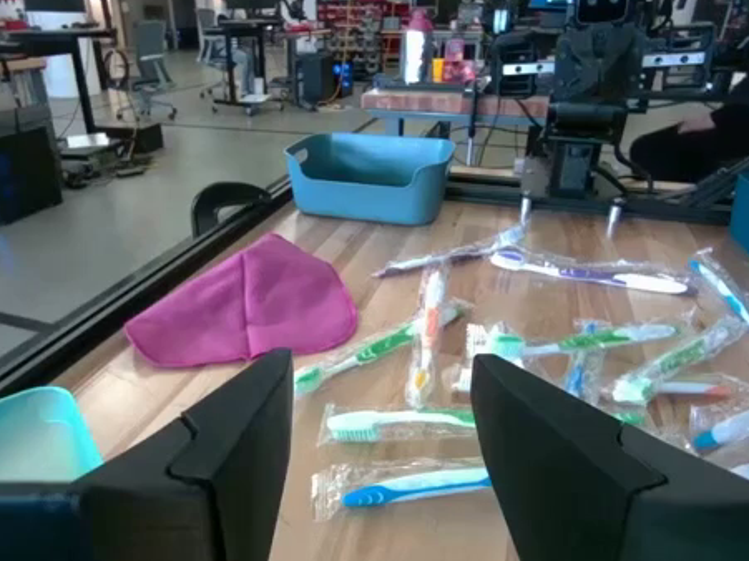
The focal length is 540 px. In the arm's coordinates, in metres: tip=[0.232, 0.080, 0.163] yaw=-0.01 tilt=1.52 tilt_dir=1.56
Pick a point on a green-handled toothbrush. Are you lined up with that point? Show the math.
Green-handled toothbrush: at (311, 375)
Where the gripper would land if it went straight down: below the picture
Gap right in the picture ≈ -0.031 m
Gap up in the picture ≈ 0.237 m
Picture right, in the arm's axes = (cos(yaw), sin(yaw)) = (cos(-0.01), sin(-0.01)) = (1.000, -0.010)
Picture up, in the arm's axes = (-sin(yaw), cos(yaw)) = (0.010, 1.000)
Move = gap right * picture right + gap up * picture up = -0.031 * (1.000, -0.010) + 0.237 * (0.010, 1.000) = (-0.029, 0.237) m
Goal = tip + move = (0.232, 0.080) + (-0.029, 0.237) = (0.203, 0.317) m
Length of the move = sqrt((-0.029)^2 + 0.237^2) = 0.239 m
Lined up (within 0.02 m)? 0.239 >= 0.02, so no
